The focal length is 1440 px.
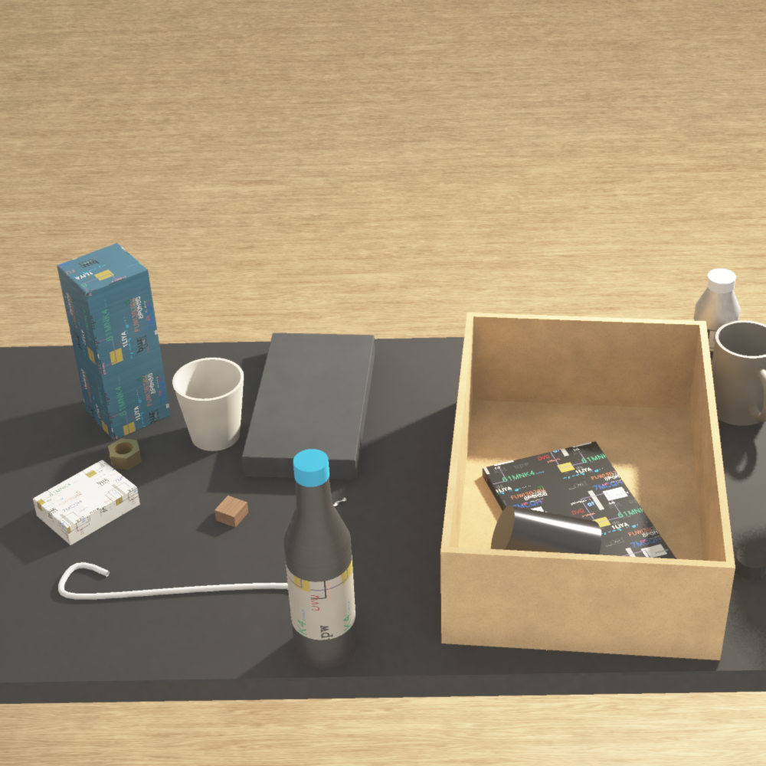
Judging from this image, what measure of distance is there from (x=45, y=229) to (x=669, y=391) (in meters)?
2.06

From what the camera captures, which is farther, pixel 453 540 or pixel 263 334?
pixel 263 334

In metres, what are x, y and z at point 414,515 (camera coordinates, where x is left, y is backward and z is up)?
(-0.033, -1.509, -0.139)

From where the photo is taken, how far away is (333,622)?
131.0 cm

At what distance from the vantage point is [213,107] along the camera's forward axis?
3.79 meters

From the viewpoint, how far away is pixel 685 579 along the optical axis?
50.42 inches

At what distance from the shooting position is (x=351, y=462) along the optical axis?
1541mm

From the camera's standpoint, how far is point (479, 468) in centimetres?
156.1

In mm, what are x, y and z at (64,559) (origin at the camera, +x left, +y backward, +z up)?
(326, -1473, -181)

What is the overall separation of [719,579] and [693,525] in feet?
0.68

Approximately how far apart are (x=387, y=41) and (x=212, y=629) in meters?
2.96

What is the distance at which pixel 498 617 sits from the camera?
1.34 metres

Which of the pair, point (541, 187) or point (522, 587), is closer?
point (522, 587)

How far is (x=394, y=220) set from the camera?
3300mm

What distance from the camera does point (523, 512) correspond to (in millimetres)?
1355

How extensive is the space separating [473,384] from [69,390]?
1.570ft

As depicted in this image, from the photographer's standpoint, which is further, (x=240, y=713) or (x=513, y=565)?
(x=240, y=713)
